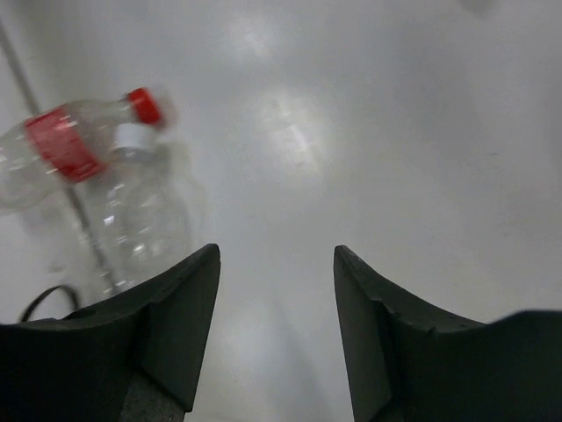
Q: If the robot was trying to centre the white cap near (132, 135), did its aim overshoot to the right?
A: yes
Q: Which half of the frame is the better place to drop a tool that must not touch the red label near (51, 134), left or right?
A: right
